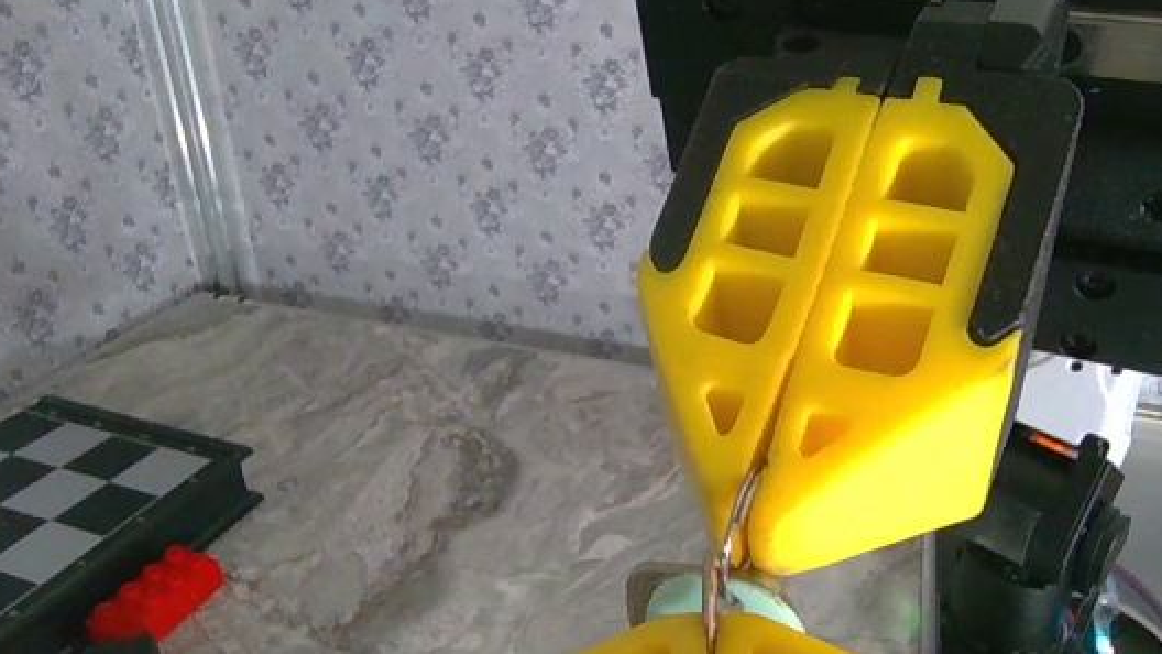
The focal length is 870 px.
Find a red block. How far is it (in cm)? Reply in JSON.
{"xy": [179, 584], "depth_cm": 48.9}
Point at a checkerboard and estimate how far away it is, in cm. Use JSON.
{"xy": [91, 489], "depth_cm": 52.5}
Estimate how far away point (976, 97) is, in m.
0.118
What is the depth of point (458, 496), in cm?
60.3
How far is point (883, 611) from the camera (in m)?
0.527
